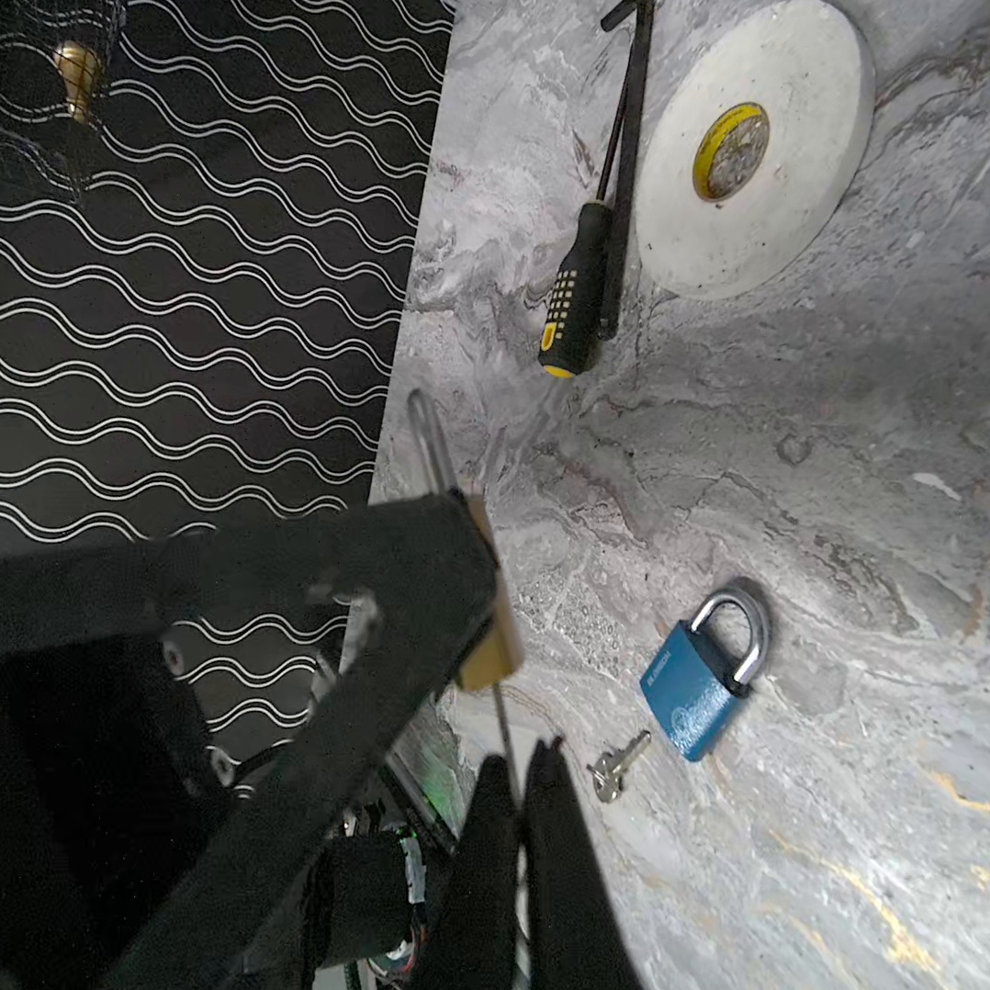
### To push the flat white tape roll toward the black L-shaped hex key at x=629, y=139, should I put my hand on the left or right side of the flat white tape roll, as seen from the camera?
Right.

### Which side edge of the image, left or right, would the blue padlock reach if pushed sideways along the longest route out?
Left.

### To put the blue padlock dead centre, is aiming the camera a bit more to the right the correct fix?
Yes.

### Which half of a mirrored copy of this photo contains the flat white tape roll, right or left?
Left.

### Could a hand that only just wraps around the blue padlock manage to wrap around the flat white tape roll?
No.

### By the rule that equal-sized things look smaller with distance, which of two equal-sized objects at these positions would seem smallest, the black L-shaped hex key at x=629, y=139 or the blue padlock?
The black L-shaped hex key.

